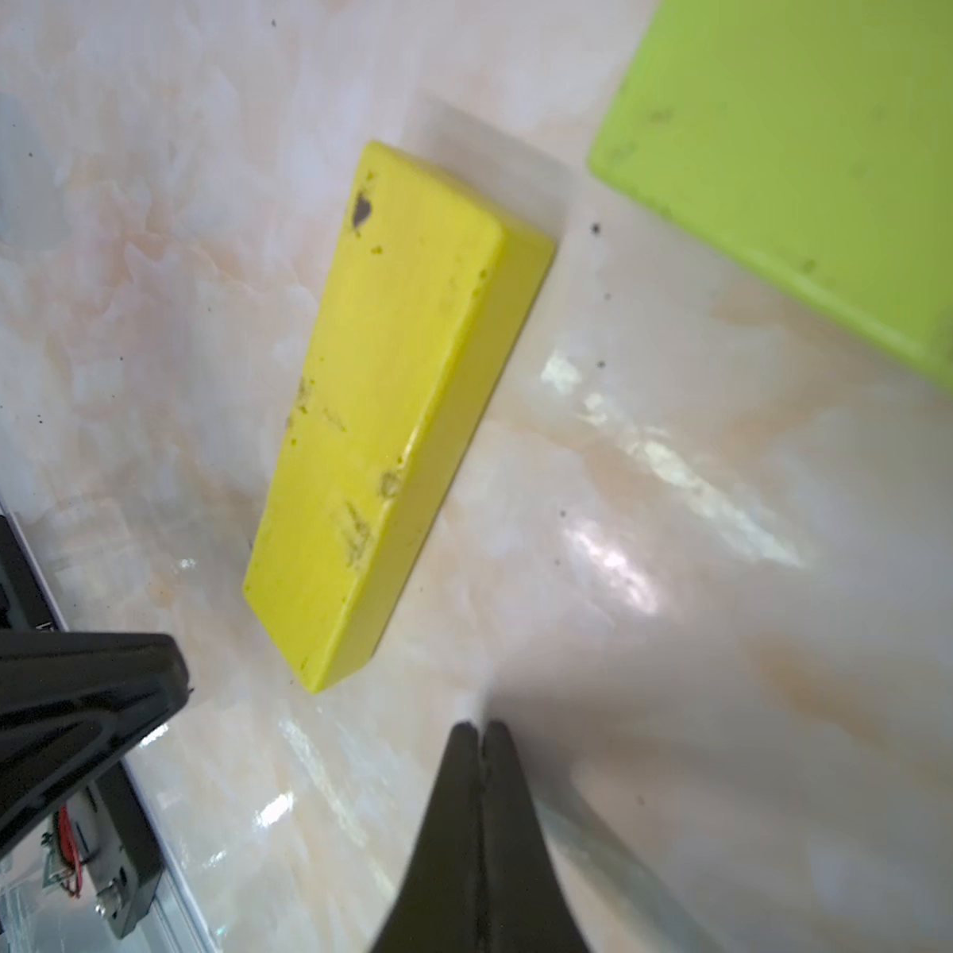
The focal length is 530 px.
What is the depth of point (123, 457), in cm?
17.4
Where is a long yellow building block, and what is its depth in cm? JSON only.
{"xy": [439, 263], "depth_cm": 6.9}
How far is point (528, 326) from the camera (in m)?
0.08
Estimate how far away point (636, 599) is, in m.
0.07
